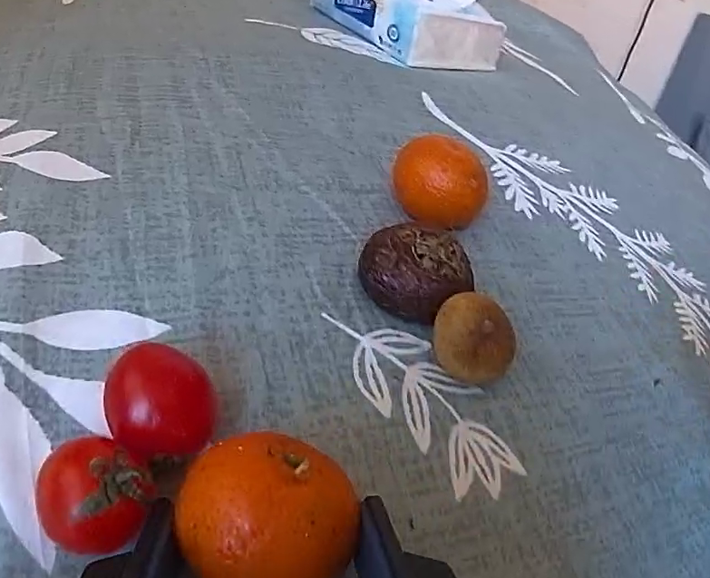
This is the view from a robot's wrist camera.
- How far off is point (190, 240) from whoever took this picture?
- 18.6 cm
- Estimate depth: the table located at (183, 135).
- 23.1 cm
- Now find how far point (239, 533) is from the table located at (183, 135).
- 18.6 cm
